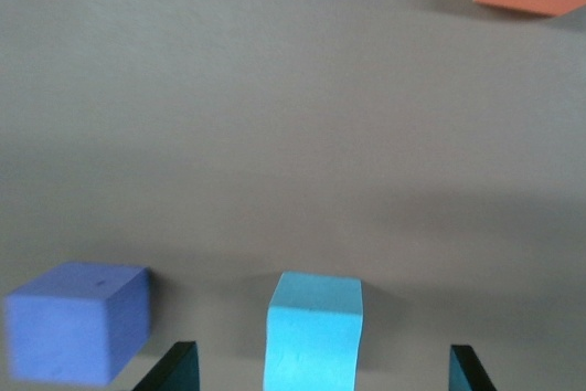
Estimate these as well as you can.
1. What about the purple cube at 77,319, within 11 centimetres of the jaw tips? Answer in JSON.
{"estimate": false}
